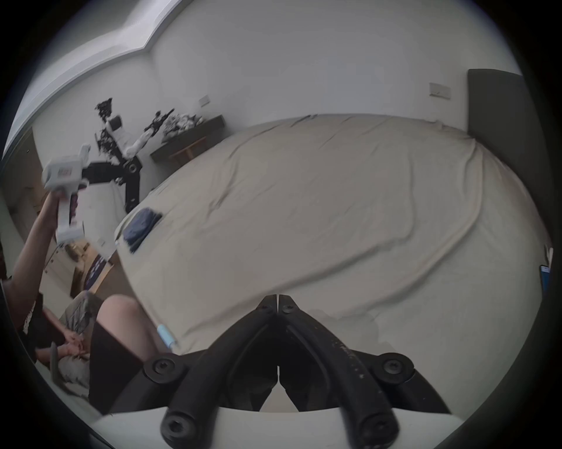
Compare the depth of the surface at 187,107 and the surface at 269,117. Which is farther?
Options: the surface at 269,117 | the surface at 187,107
the surface at 187,107
Compute the depth of the surface at 267,101 in camera coordinates.
Options: 1.210 m | 1.852 m | 0.790 m | 2.836 m
1.210 m
Distance from the surface at 267,101 to the surface at 426,193?
Options: 0.844 m | 1.454 m
1.454 m
What's the distance from my viewpoint to the surface at 245,134?
Options: 1.192 m | 2.371 m
1.192 m
Next, the distance between the surface at 269,117 and the surface at 187,107.
Options: 2.450 m | 0.603 m | 1.215 m
1.215 m
